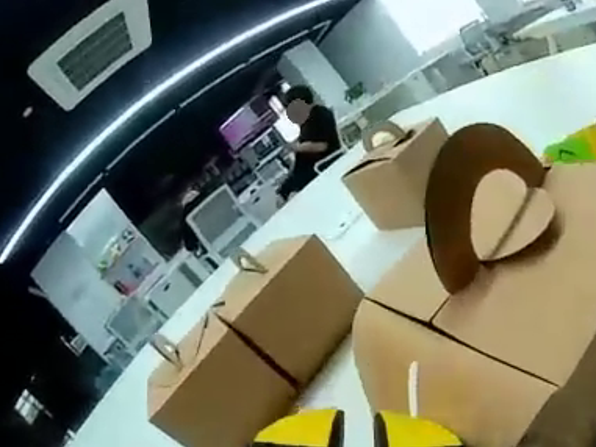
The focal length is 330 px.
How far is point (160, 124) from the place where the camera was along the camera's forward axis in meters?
4.89

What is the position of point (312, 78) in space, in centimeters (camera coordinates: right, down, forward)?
(18.2, -270.7, 576.8)

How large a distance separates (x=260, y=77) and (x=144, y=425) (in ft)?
19.83

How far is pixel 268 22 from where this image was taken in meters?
3.79

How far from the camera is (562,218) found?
8.5cm

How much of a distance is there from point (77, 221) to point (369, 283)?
4303 millimetres

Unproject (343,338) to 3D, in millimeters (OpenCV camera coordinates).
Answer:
(37, 97, 267)

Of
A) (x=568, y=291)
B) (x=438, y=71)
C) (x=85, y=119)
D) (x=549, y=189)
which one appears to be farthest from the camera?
(x=438, y=71)

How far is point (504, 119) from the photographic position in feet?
1.37

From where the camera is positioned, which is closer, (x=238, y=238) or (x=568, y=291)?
(x=568, y=291)

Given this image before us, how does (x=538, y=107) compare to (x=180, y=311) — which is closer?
(x=538, y=107)

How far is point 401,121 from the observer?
38.36 inches

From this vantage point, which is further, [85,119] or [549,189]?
[85,119]

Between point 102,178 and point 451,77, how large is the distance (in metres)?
5.43

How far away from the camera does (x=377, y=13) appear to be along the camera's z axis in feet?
15.28

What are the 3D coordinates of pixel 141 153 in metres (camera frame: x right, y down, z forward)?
(-2.526, -1.148, 4.806)

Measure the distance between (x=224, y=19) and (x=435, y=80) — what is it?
2914 millimetres

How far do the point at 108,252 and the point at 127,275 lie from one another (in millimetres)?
372

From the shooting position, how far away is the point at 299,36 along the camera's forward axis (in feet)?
17.30

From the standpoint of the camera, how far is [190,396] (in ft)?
0.68

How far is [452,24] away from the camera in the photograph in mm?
3830

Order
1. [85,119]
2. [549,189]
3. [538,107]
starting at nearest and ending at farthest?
[549,189]
[538,107]
[85,119]

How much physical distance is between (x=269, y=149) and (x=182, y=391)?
3.26m
